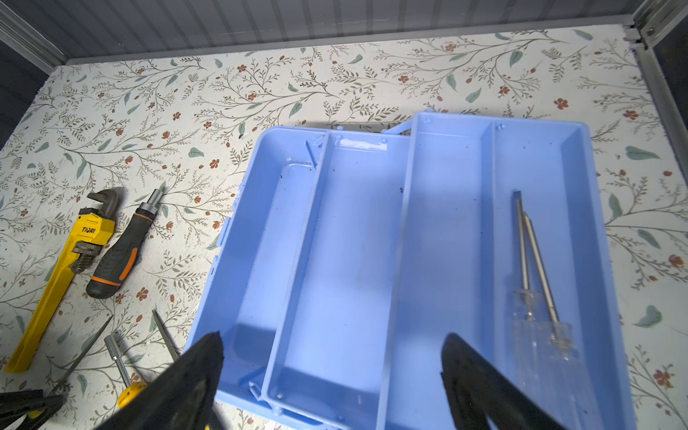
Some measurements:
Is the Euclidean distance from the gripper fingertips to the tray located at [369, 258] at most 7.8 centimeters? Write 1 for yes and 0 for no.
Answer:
0
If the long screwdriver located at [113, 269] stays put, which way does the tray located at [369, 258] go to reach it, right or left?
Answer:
left
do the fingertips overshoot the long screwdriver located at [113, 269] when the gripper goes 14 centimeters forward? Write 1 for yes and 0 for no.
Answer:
0
